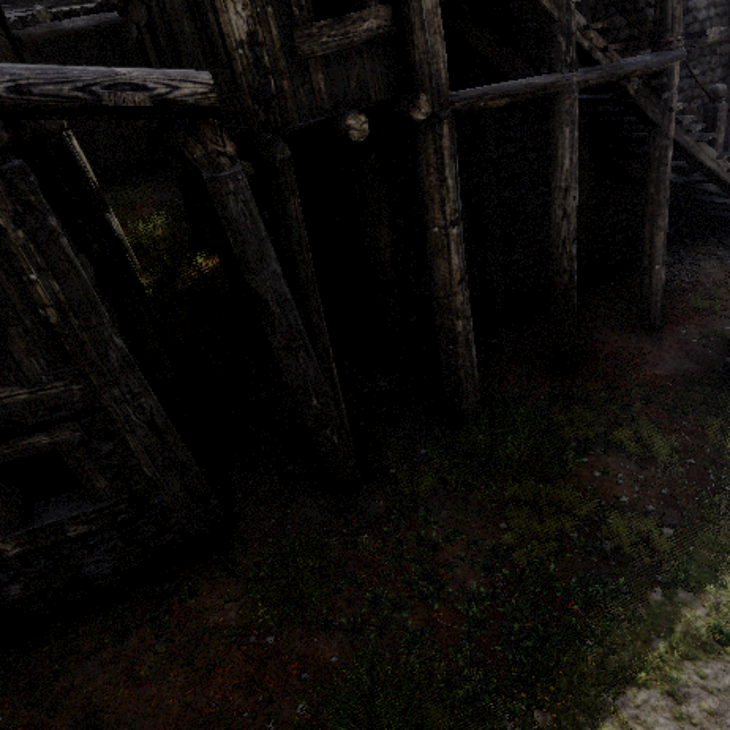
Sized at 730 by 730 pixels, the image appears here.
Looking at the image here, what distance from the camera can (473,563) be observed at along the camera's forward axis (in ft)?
20.3

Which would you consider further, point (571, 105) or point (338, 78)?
point (571, 105)

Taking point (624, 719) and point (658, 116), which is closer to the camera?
point (624, 719)

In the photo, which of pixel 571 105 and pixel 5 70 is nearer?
pixel 5 70

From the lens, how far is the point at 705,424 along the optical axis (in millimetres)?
7648

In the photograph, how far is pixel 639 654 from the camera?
490 centimetres

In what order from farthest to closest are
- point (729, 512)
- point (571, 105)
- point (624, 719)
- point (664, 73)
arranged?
point (664, 73) → point (571, 105) → point (729, 512) → point (624, 719)

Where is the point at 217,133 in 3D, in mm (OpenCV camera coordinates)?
(-1556, -2491, 5500)

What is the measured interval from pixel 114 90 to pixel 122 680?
19.8 feet

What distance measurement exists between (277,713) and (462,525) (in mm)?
3019

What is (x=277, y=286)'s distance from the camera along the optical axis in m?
6.13

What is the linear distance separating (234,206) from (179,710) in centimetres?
527

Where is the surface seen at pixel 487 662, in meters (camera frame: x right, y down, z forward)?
(1.28, 3.06, 5.19)

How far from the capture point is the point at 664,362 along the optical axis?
9268 millimetres

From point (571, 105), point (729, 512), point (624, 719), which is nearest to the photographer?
point (624, 719)

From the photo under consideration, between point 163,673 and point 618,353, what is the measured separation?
903 cm

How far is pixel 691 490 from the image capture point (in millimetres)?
6577

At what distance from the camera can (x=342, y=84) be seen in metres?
6.13

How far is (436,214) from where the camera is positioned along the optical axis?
708cm

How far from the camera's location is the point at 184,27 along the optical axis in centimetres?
721

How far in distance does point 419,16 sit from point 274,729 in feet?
26.1

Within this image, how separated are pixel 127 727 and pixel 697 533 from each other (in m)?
6.69

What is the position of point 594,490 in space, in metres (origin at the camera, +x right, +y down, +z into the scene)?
(3.19, 1.72, 6.78)
